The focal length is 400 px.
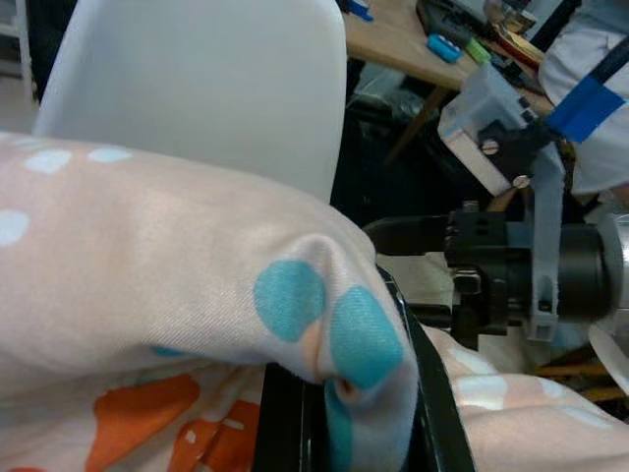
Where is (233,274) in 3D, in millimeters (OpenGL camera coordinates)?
(-13, -6, -61)

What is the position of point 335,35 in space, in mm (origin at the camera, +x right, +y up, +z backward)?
(22, 234, -475)

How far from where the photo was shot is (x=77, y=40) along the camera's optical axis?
15.05 inches

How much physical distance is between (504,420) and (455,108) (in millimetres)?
124

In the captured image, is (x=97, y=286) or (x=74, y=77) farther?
(x=74, y=77)

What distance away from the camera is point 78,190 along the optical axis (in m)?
0.07

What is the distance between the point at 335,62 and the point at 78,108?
293 mm

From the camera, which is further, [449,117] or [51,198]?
[449,117]

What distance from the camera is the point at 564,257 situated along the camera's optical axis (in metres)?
0.17

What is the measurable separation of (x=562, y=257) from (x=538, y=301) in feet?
0.07

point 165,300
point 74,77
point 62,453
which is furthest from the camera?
point 74,77

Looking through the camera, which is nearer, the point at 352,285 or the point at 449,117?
the point at 352,285

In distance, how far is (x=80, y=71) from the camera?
0.40m

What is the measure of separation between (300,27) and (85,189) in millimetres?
448

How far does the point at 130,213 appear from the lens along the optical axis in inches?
2.63

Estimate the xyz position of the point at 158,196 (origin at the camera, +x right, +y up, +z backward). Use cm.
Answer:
(-2.7, 0.6, -6.9)

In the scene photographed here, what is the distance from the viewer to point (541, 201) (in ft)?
0.53

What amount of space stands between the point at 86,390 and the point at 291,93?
1.487 ft

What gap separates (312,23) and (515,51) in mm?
788

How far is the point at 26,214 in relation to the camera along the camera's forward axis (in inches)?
2.63

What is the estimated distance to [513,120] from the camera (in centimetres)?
15.5

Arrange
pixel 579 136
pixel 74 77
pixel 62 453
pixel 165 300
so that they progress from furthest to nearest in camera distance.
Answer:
pixel 74 77 > pixel 579 136 > pixel 62 453 > pixel 165 300

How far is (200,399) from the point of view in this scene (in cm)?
9.8
